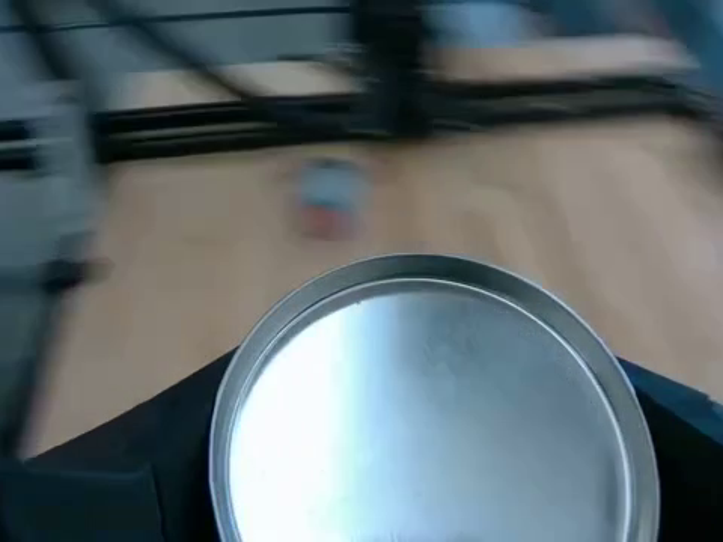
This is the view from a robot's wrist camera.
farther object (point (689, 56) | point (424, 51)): point (689, 56)
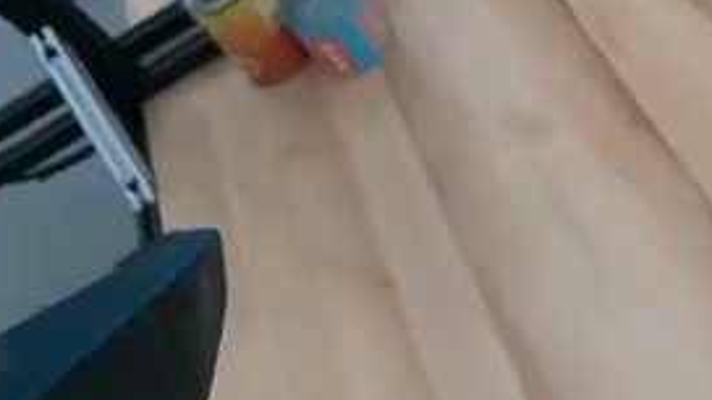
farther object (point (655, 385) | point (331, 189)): point (331, 189)
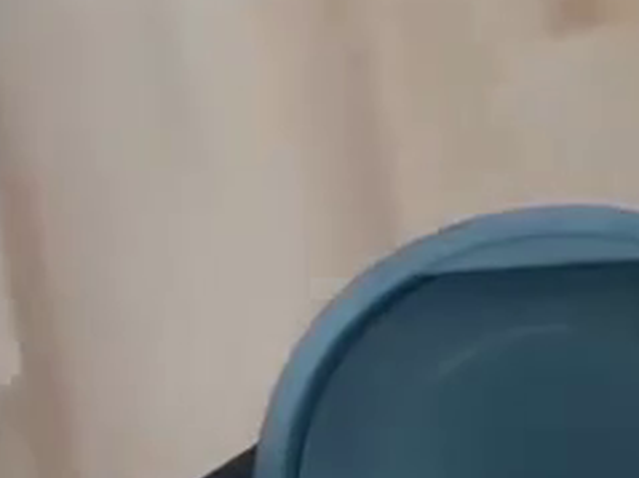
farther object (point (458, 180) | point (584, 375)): point (458, 180)
